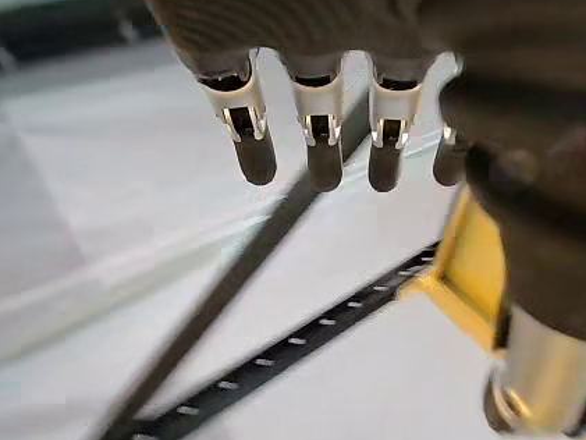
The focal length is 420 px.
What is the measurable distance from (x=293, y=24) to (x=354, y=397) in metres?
0.868

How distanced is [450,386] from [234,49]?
3.104 ft

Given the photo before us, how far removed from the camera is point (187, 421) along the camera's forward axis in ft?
1.671

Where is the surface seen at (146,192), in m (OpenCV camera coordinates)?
(-0.400, -0.073, 1.247)

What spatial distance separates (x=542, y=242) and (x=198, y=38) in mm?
67

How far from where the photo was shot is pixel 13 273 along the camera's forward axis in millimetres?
1001

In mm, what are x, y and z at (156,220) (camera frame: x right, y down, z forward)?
(-353, 4, 1168)

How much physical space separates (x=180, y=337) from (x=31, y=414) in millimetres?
564

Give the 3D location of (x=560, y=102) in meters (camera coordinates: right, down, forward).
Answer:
(0.032, -0.014, 0.048)

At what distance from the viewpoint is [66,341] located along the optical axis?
2.908ft

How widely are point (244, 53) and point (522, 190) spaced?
6.0 cm

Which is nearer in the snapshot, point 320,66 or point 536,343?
point 536,343

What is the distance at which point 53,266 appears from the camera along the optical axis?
1.025 metres

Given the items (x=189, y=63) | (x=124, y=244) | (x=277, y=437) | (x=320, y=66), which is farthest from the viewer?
(x=124, y=244)

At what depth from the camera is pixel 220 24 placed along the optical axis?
0.247ft

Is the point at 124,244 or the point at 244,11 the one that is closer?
the point at 244,11

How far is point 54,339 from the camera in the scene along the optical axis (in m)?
0.890

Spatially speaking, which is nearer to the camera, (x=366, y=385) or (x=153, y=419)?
(x=153, y=419)

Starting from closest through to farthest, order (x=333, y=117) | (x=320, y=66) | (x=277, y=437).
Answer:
(x=320, y=66) < (x=333, y=117) < (x=277, y=437)

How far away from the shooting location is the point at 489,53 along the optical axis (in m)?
0.052

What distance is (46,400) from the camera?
79.8 cm

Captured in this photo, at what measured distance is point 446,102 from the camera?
62mm

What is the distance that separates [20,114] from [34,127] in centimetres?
8.8
